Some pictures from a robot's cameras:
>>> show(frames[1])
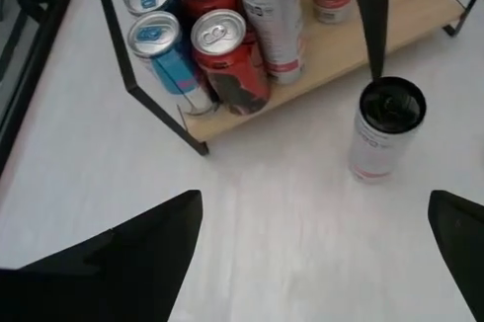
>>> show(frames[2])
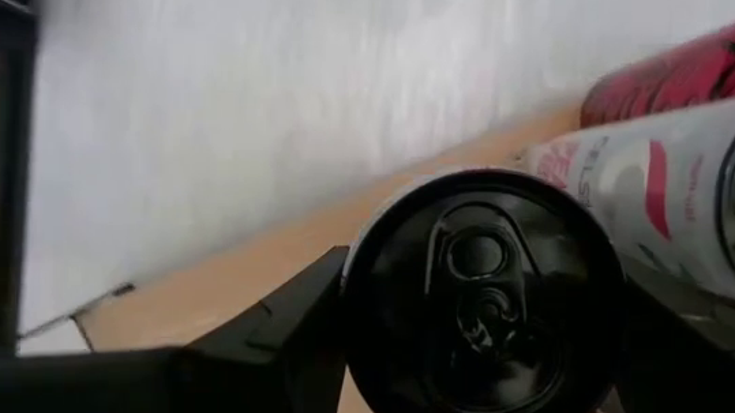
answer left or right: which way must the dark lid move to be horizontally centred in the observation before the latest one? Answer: Left.
